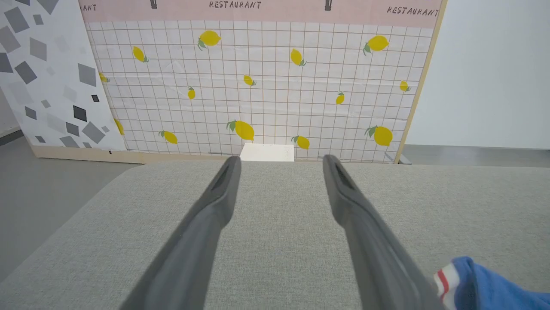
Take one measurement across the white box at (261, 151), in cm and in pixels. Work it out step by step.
True size ≈ 22.0 cm
Edge pixels: (241, 151), (294, 153)
Size in the image = √((294 - 241)² + (153 - 151)²) = 53 px
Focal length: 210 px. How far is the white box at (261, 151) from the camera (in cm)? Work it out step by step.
Distance from the camera = focal length · true size / size in the image = 210 · 22.0 / 53 = 87.2 cm
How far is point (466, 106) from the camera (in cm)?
99.7
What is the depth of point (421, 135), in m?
1.082
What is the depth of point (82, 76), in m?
0.829
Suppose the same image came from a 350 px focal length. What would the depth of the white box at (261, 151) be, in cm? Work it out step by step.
Distance from the camera = focal length · true size / size in the image = 350 · 22.0 / 53 = 145.3 cm
